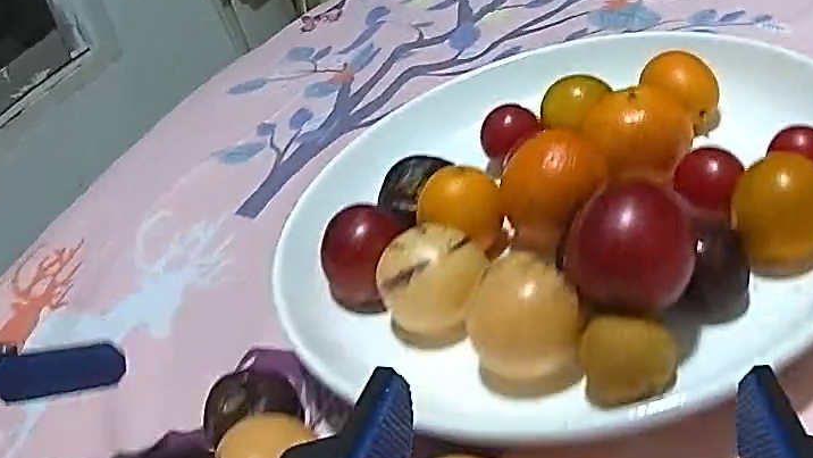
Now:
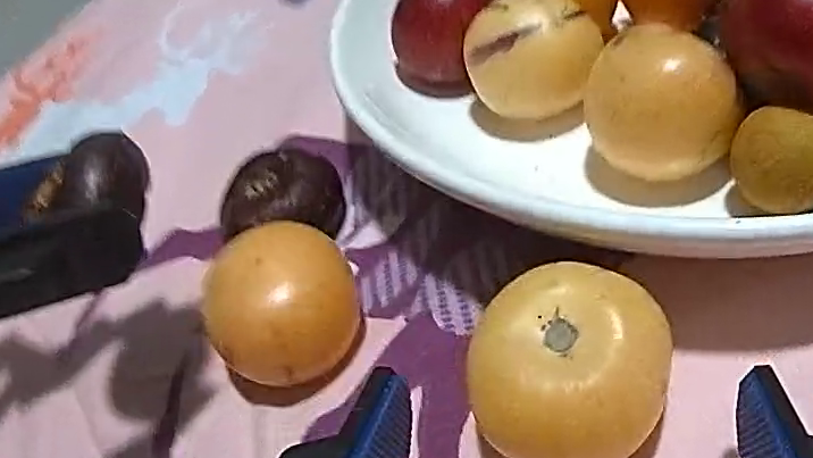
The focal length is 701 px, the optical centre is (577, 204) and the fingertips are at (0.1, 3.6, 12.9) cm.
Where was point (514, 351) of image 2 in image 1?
out of view
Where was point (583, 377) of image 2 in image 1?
out of view
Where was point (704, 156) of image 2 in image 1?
[562, 357]
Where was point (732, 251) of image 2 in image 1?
[580, 438]
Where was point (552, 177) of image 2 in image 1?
[449, 385]
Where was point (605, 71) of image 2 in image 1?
[479, 297]
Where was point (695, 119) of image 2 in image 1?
[548, 334]
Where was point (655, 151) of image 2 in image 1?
[522, 360]
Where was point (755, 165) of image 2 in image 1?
[594, 367]
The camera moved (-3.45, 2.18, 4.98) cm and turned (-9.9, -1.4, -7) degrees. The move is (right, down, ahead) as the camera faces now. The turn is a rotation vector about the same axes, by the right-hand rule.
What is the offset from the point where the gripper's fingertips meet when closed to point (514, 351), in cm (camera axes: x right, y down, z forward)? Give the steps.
Match in image 1: out of view, so can't triangulate
Depth by eye ≈ 13.2 cm
Right of the camera = (x − centre x) × depth ÷ focal length = (514 − 577) × 13.2 ÷ 701 = -1.2 cm
Down from the camera = (y − centre y) × depth ÷ focal length = (351 − 204) × 13.2 ÷ 701 = 2.8 cm
From the fingertips = (right, down, depth) − fingertips = (-1.2, 2.8, 13.2) − (0.1, 3.6, 12.9) = (-1.3, -0.8, 0.3) cm
Between the fingers? yes
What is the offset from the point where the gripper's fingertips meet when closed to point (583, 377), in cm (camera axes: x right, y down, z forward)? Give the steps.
Match in image 1: out of view, so can't triangulate
Depth by eye ≈ 12.5 cm
Right of the camera = (x − centre x) × depth ÷ focal length = (583 − 577) × 12.5 ÷ 701 = 0.1 cm
Down from the camera = (y − centre y) × depth ÷ focal length = (377 − 204) × 12.5 ÷ 701 = 3.1 cm
From the fingertips = (right, down, depth) − fingertips = (0.1, 3.1, 12.5) − (0.1, 3.6, 12.9) = (0.0, -0.5, -0.4) cm
Between the fingers? yes
